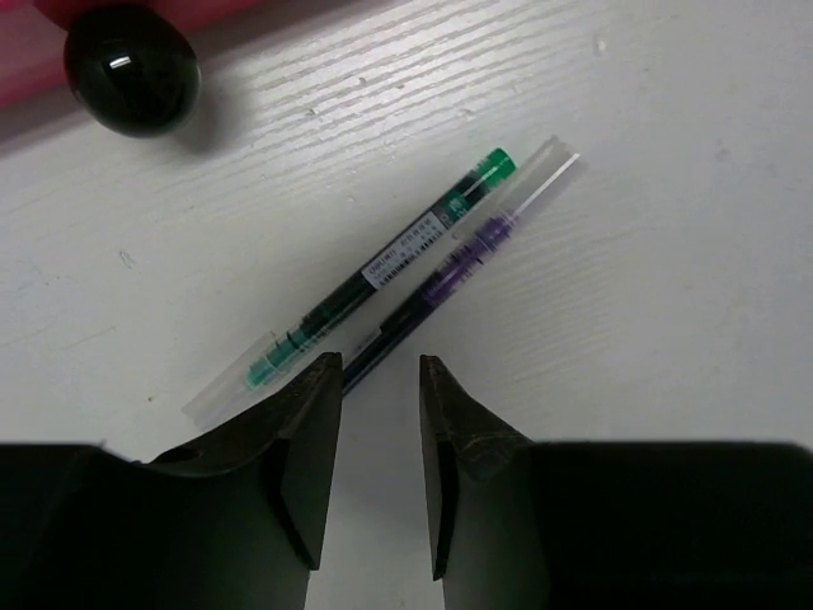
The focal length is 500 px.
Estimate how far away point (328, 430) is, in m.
0.120
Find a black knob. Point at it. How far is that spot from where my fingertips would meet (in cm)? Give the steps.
Where the fingertips would meet: at (379, 366), depth ≈ 14.9 cm
Black knob: at (131, 66), depth ≈ 11.7 cm
Ahead = object depth - fingertip depth = 11.7 - 14.9 = -3.2 cm
Right of the fingertips ≈ -5.8 cm
Down from the fingertips ≈ -7.4 cm
Total distance = √(ahead² + right² + down²) = √((-3.2)² + (-5.8)² + (-7.4)²) = 9.9 cm
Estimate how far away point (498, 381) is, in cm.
18.1
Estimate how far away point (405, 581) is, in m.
0.205
